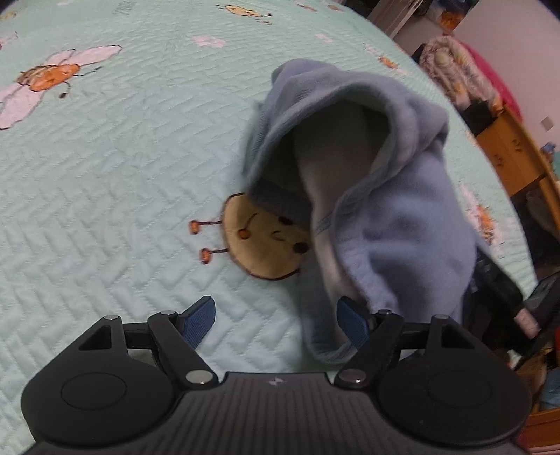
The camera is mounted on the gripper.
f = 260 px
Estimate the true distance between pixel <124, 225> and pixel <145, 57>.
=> ~245 millimeters
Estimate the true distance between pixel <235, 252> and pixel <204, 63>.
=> ~262 millimeters
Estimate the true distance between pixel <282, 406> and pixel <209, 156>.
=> ~201 millimeters
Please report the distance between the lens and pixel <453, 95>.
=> ~1079 millimeters
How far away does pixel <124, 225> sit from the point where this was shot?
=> ~159 millimeters
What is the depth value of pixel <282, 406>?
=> ~51 millimeters
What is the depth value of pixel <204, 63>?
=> ~274 millimeters
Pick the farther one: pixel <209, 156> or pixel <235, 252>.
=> pixel <209, 156>
